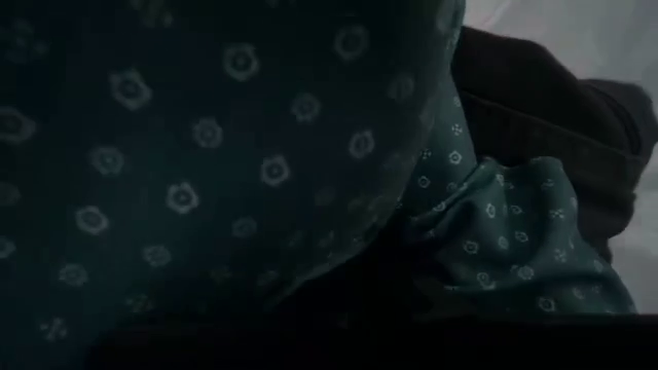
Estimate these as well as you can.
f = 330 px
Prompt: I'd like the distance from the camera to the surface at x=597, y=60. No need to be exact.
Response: 18 centimetres

